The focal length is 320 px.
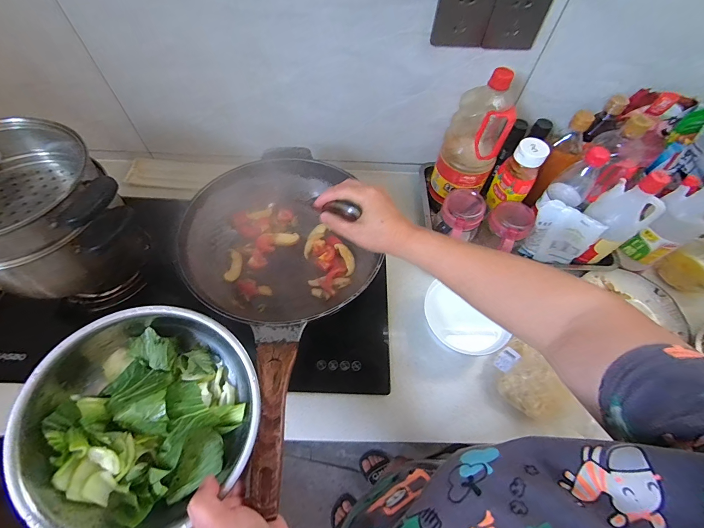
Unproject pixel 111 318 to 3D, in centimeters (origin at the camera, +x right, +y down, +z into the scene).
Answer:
(-22.9, 5.2, 30.7)

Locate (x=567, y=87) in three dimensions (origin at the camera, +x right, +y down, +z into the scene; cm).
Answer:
(42.3, -34.8, 63.3)

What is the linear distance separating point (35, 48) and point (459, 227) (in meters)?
0.842

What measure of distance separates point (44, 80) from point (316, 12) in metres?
0.565

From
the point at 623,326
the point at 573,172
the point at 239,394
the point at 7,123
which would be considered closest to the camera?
the point at 623,326

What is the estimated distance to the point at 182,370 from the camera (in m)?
0.340

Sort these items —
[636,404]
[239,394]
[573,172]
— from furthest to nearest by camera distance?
[573,172]
[239,394]
[636,404]

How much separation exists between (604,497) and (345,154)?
693 mm

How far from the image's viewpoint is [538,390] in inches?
20.33

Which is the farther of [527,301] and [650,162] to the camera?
[650,162]

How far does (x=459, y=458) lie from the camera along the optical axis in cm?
27.4

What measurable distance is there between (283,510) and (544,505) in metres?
1.084

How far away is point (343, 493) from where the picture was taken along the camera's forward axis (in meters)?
1.108

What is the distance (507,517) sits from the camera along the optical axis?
214mm

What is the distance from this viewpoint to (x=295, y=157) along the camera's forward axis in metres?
0.604

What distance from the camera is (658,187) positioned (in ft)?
1.720

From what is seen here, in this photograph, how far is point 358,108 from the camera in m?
0.642

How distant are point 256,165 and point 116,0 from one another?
326 millimetres

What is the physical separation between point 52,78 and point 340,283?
0.694 meters

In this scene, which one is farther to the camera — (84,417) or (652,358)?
(84,417)

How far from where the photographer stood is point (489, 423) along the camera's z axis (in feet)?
1.707

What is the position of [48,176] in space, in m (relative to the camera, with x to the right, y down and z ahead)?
(-0.492, -0.143, 0.523)

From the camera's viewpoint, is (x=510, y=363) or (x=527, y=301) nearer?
(x=527, y=301)
